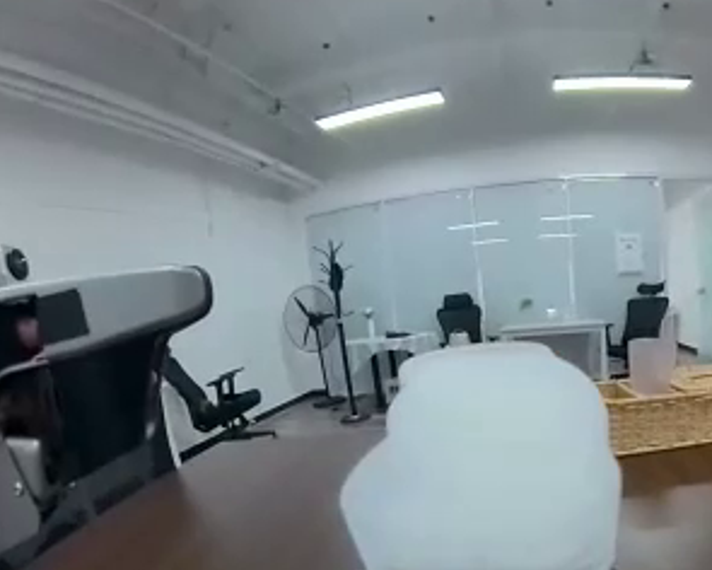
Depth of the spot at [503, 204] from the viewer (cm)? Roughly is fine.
~391 cm

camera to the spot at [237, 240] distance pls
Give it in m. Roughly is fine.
~4.29 m

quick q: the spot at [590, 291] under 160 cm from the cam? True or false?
false

